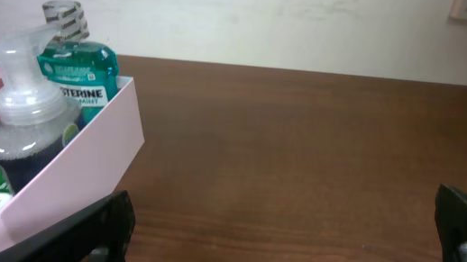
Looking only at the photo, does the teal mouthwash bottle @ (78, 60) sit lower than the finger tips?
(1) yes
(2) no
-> 2
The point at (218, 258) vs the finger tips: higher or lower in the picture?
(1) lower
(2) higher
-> 1
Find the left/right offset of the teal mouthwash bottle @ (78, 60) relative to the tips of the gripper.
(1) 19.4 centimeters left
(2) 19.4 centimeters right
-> 1
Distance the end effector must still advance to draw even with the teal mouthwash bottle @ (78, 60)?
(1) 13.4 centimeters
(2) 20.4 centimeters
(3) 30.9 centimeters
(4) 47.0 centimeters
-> 2
